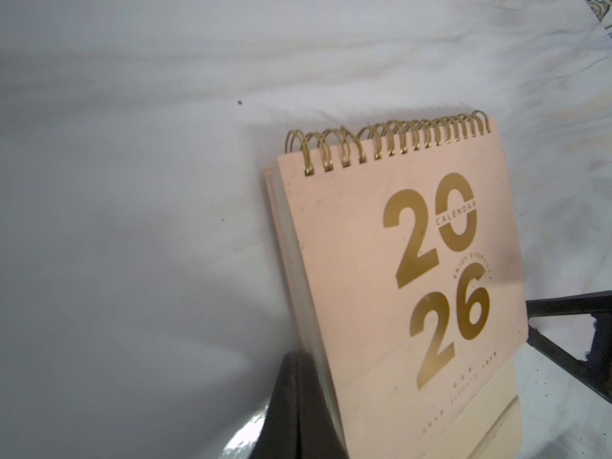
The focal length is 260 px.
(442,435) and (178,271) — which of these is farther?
(442,435)

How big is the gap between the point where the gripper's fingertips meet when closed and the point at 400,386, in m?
0.040

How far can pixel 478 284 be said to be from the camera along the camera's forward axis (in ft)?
0.436

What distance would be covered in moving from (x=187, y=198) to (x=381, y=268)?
7.1 centimetres

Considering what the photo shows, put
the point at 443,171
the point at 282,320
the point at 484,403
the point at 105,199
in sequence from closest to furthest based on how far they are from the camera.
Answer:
the point at 105,199 → the point at 282,320 → the point at 443,171 → the point at 484,403

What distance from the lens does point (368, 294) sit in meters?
0.093

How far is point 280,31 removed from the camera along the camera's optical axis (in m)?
0.095

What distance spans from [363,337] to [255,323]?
0.125ft

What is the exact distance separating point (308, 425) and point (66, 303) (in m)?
0.068

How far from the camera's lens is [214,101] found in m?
0.083

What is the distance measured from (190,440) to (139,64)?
0.350 ft

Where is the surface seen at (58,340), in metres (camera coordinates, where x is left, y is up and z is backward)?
(0.063, -0.027, -0.064)

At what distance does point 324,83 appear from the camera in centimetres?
10.5

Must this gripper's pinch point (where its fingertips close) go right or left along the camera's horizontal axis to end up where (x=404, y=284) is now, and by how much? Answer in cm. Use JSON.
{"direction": "right", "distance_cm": 4.1}

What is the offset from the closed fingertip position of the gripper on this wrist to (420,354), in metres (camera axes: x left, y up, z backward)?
(-0.050, 0.000, -0.012)

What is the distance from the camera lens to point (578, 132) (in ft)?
0.873

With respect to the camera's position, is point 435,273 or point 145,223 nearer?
point 145,223

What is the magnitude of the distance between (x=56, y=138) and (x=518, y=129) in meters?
0.264

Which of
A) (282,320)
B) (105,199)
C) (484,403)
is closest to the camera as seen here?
(105,199)

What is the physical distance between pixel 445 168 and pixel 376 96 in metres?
0.044

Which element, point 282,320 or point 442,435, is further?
point 442,435

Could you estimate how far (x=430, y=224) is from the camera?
11.2 cm

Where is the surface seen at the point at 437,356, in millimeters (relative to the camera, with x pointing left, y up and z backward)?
(-57, -52, -115)

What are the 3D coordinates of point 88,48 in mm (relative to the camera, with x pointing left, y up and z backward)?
(59, 46, -67)

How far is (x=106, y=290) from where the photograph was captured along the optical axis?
0.069 metres

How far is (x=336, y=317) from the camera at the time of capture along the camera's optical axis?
86mm

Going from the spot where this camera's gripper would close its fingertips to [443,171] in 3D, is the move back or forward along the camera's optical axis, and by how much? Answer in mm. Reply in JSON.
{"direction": "forward", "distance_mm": 22}
